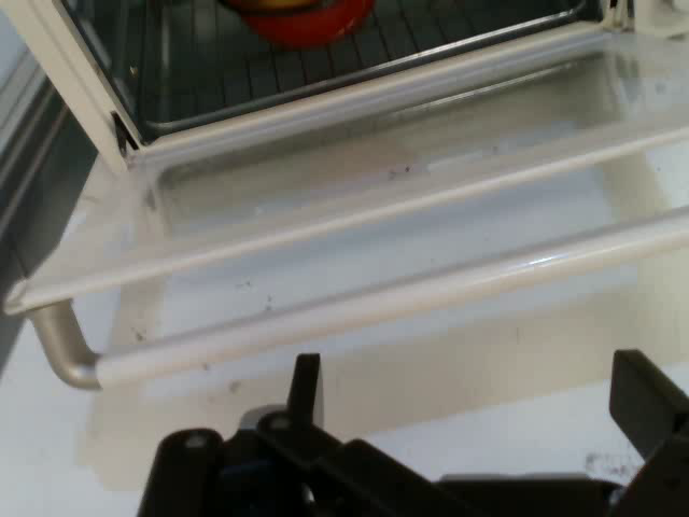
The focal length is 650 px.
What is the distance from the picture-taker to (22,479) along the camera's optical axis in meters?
0.422

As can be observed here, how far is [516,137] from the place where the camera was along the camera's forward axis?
504 millimetres

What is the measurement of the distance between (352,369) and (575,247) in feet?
0.581

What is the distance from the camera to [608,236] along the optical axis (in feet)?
0.963

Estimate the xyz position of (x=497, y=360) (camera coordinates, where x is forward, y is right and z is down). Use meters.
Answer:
(0.400, 0.094, 0.063)

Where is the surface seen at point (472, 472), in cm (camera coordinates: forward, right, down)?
(36.4, 7.0, 11.9)

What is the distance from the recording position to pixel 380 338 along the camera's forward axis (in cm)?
42.7

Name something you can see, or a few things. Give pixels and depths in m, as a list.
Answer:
- door handle [355, 312]: 0.299 m

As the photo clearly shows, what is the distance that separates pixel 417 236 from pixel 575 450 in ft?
0.594

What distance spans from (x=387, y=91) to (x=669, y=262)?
226 mm

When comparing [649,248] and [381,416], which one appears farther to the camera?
[381,416]

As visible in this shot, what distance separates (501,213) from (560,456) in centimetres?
17.8

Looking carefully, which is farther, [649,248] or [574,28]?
[574,28]

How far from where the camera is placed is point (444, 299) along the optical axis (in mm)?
296

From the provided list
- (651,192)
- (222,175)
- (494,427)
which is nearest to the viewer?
(494,427)

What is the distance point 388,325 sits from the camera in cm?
43.2

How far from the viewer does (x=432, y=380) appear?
401mm

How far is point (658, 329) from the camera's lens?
39.0 cm
